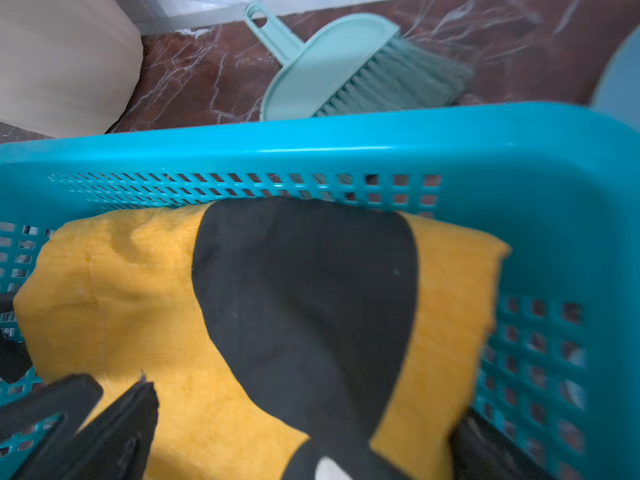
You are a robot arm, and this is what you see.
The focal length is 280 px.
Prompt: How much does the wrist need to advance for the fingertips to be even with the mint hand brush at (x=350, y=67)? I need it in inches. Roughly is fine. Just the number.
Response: 7

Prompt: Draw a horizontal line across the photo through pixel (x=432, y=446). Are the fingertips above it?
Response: yes

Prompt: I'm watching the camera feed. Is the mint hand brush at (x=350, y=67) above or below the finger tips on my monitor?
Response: above

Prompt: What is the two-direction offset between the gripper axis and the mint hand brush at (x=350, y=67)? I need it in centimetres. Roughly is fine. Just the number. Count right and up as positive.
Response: [5, 10]

